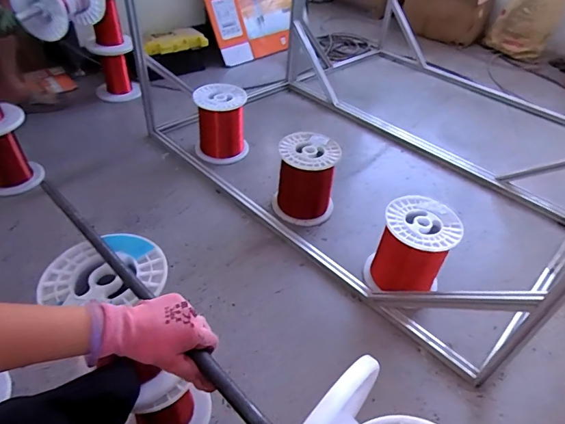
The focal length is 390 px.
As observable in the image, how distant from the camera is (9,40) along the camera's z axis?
1.369 meters

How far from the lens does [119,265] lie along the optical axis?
0.554 m

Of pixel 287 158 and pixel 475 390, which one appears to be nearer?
pixel 475 390

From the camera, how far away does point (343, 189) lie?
4.949 feet

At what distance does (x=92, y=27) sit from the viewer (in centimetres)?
170.2

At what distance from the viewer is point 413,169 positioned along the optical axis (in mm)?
1602

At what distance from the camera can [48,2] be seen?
55.30 inches

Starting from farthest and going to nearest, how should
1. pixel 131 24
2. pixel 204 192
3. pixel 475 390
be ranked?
1. pixel 131 24
2. pixel 204 192
3. pixel 475 390

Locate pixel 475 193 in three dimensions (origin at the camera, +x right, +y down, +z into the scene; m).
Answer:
(0.752, -0.073, 1.533)

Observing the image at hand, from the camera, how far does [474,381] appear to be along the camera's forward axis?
937mm

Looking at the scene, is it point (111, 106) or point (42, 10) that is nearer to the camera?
point (42, 10)

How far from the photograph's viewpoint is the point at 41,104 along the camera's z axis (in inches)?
70.43

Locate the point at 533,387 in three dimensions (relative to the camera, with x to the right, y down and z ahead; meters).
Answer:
(0.609, 0.425, 0.955)

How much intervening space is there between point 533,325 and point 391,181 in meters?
0.865

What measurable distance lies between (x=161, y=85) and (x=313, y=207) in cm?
119.8

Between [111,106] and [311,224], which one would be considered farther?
[111,106]

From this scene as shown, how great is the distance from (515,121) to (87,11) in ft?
6.558

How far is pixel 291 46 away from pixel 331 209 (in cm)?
105.7

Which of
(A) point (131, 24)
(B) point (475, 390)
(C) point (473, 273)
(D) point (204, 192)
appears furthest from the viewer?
(A) point (131, 24)

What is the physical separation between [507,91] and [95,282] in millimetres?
2352

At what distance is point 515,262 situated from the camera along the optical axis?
1258mm

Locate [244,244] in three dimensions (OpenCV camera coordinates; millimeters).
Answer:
(-118, 101, 1229)

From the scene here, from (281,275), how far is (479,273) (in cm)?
60.7
